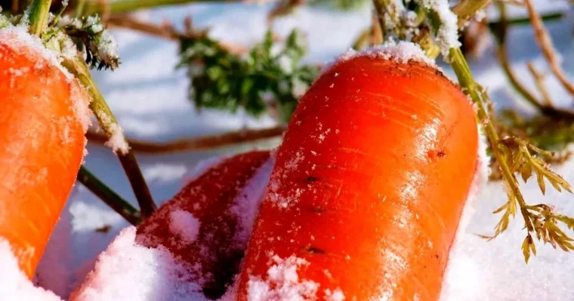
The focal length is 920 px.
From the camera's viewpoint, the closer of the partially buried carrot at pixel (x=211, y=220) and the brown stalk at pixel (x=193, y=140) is the partially buried carrot.
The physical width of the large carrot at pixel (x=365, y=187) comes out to four centimetres.
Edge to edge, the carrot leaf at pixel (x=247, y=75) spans three centimetres.
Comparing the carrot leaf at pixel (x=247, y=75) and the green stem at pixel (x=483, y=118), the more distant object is the carrot leaf.
